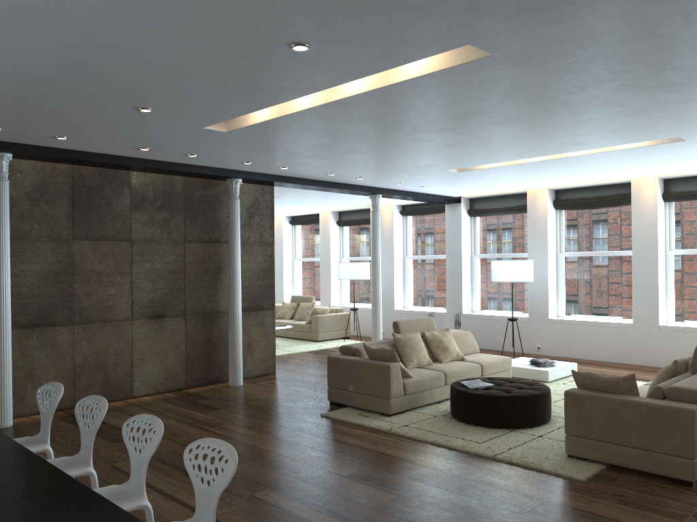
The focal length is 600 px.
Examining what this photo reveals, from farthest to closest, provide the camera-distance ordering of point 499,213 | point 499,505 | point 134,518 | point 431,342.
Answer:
point 499,213 → point 431,342 → point 499,505 → point 134,518

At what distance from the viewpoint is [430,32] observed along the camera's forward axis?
3440 millimetres

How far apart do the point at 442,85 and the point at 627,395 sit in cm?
291

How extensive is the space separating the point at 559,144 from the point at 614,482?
371cm

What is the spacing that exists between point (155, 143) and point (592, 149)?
5106 millimetres

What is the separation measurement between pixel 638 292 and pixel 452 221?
12.6ft

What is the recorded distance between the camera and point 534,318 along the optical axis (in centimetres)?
1097

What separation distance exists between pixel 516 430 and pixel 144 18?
16.0 ft

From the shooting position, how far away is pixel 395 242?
13376 mm

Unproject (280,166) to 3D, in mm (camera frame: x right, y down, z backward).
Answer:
(-899, -1261, -8016)

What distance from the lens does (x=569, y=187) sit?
10687mm

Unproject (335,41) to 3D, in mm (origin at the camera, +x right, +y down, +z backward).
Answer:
(-75, -1299, -3571)

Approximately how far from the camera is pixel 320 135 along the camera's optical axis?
6.15 metres

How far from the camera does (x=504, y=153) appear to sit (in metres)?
7.29

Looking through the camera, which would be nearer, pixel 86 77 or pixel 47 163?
pixel 86 77

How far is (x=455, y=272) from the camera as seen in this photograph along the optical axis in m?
12.2

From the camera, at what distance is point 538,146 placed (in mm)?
6848

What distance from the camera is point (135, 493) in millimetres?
3289

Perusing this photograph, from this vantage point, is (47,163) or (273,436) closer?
(273,436)

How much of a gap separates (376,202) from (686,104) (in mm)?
5947

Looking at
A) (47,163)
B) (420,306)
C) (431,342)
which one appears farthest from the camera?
(420,306)

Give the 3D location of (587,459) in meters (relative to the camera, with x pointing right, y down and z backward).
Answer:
(2.00, 1.66, -5.05)
